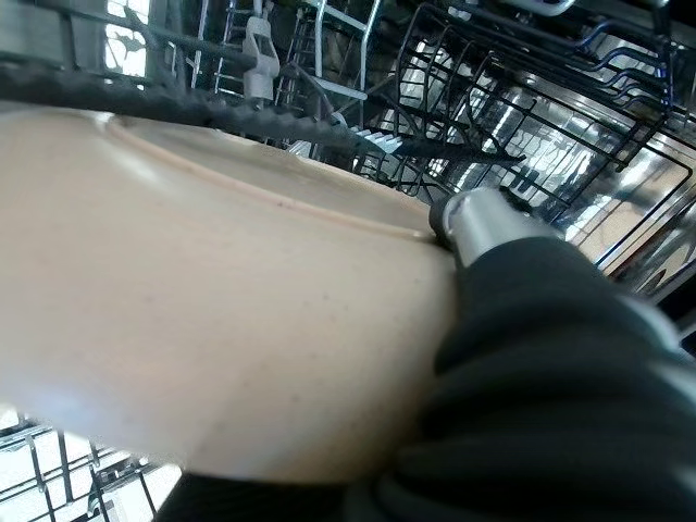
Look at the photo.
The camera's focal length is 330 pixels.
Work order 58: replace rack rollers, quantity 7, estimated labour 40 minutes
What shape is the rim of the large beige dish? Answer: Rounded and curved
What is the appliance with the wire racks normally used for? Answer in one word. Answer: Dishwashing
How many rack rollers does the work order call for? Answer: The work order calls for 7 rack rollers.
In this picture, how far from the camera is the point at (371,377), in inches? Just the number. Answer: 2.7
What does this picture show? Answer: A close-up of a beige dish next to a black and silver gripper, with dark dishwasher racks and a shiny metal interior behind them.
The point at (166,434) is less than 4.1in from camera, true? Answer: yes
